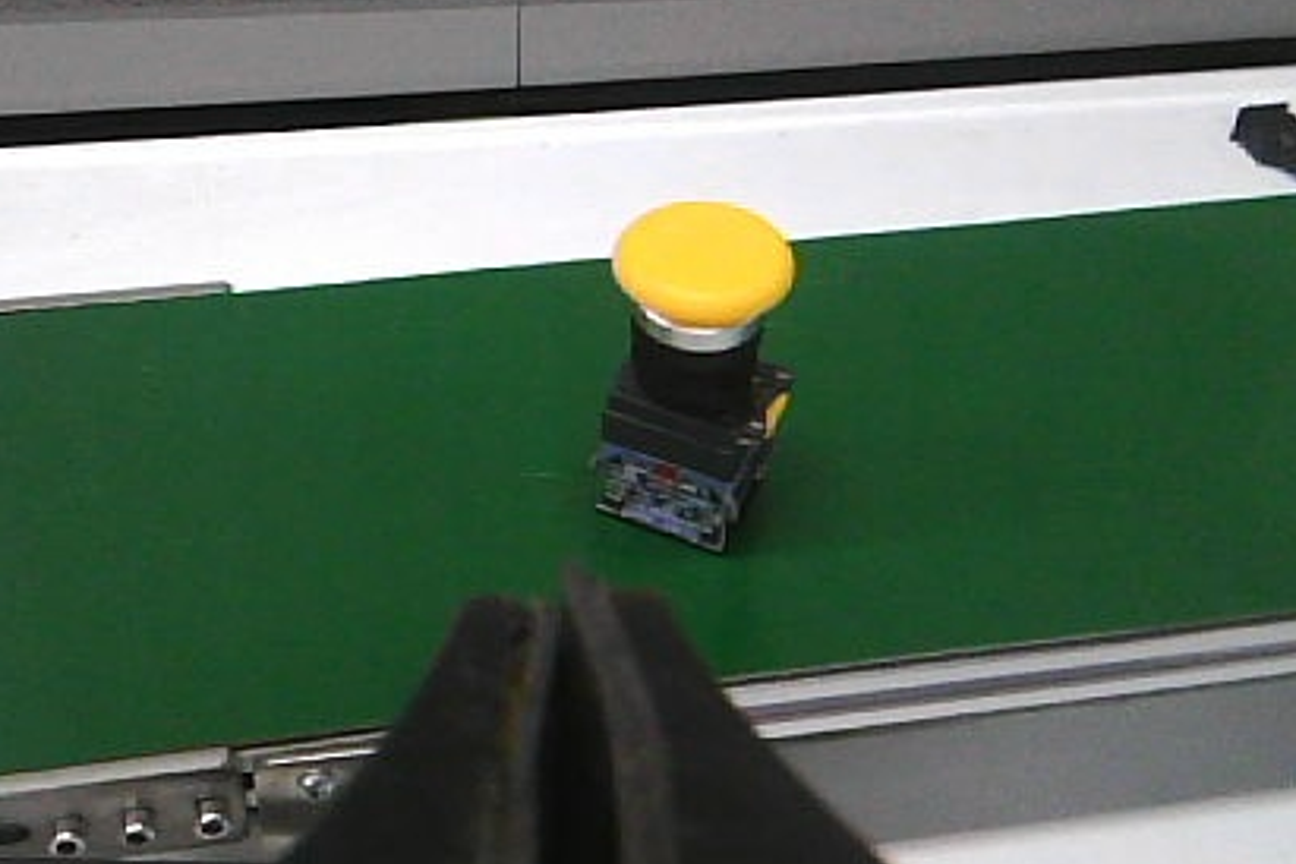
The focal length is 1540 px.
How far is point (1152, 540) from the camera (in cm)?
36.5
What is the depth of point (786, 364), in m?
0.410
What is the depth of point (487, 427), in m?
0.391
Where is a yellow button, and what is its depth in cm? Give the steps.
Position in the image: (704, 266)
Edge pixels: (616, 264), (793, 264)
Size in the image = 793 - 616 = 177 px
Real size ≈ 3.7 cm
Distance from the camera = focal length · real size / size in the image = 1540 · 3.7 / 177 = 32.2 cm
